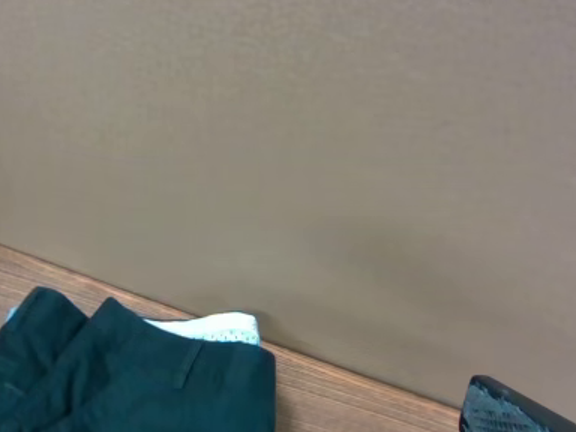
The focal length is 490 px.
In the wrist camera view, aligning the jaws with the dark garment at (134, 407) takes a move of 8.0 cm left and 24.0 cm down.
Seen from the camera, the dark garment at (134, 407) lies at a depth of 40.4 cm.
